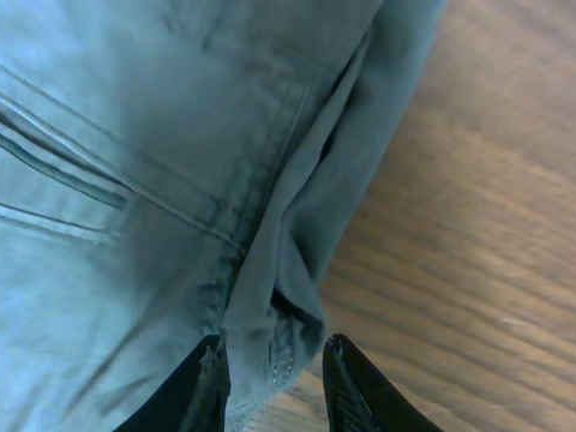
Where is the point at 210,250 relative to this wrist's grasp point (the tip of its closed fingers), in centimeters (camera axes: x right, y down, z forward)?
(-2.7, -2.0, 6.2)

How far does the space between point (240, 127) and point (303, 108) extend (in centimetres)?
2.7

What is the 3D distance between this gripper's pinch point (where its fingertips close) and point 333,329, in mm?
82

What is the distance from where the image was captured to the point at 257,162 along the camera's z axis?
16.1 cm

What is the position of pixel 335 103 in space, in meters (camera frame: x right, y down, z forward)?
(0.020, -0.047, 0.163)

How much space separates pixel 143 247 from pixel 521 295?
0.573 feet

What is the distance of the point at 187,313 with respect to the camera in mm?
154

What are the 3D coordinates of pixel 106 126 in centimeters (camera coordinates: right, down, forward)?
(-7.1, -3.5, 14.9)

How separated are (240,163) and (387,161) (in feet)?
0.21

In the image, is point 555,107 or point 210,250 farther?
point 555,107

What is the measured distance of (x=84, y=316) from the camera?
5.78 inches

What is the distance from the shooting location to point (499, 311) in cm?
18.7

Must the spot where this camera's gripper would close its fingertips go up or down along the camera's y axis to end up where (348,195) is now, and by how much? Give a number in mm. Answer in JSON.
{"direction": "up", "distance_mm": 43}

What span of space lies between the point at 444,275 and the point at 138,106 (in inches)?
5.96

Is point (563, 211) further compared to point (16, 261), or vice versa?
point (563, 211)

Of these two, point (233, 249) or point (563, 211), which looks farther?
point (563, 211)

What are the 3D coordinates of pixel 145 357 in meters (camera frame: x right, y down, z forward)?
(-0.057, 0.057, 0.154)

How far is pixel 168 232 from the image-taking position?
0.503 ft

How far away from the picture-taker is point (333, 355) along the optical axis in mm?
88

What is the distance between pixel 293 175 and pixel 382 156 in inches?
1.66

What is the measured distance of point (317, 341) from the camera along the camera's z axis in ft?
0.53

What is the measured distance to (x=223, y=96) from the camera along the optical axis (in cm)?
15.7

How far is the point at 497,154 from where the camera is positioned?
183 millimetres

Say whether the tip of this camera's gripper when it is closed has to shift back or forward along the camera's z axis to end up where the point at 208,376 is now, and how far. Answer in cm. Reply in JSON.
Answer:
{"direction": "back", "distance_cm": 2.0}
